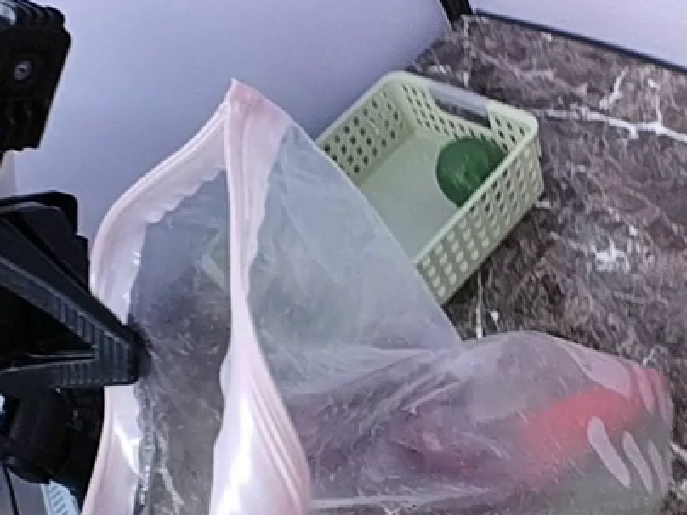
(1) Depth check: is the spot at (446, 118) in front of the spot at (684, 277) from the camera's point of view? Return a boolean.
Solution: false
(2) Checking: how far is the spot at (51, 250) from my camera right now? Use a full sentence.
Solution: The camera is separated from the spot at (51, 250) by 18.3 centimetres.
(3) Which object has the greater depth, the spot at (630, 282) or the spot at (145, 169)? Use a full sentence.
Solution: Comparing the spot at (145, 169) and the spot at (630, 282), the more distant object is the spot at (145, 169).
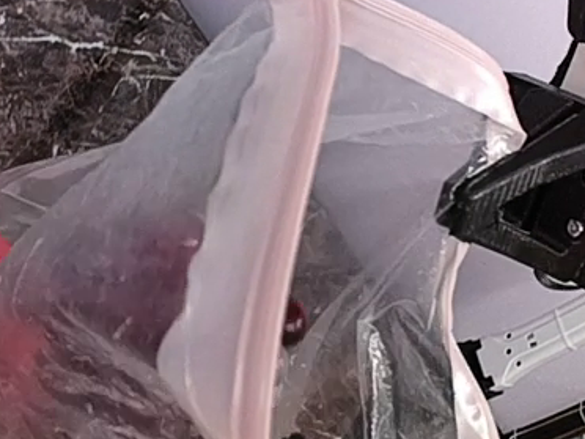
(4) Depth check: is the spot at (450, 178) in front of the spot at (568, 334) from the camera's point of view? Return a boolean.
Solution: true
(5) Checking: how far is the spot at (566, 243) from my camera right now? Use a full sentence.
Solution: The camera is separated from the spot at (566, 243) by 18.6 centimetres.
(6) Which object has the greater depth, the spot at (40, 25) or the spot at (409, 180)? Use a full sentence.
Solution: Comparing the spot at (409, 180) and the spot at (40, 25), the more distant object is the spot at (40, 25).
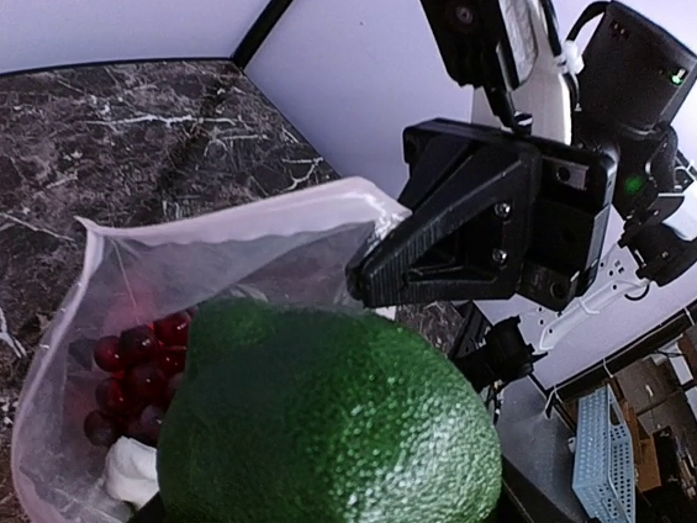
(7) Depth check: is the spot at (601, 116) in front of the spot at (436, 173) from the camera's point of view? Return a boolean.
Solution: false
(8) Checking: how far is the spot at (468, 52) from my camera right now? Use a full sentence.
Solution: The camera is separated from the spot at (468, 52) by 14.8 centimetres.
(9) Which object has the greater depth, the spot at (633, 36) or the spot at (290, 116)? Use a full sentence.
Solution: Comparing the spot at (290, 116) and the spot at (633, 36), the more distant object is the spot at (290, 116).
